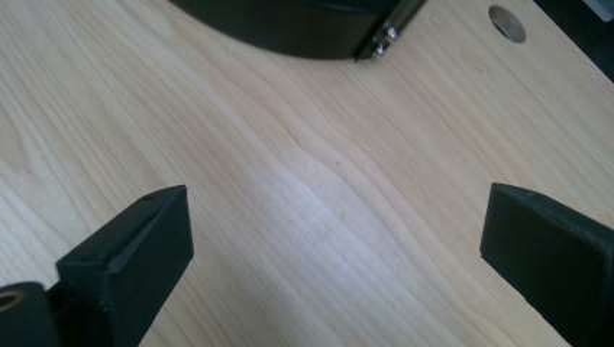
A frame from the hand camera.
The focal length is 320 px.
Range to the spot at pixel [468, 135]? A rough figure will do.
About 235mm

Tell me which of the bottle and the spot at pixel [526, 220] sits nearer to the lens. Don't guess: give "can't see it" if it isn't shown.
can't see it

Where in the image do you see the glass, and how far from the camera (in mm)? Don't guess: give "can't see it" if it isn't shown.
can't see it

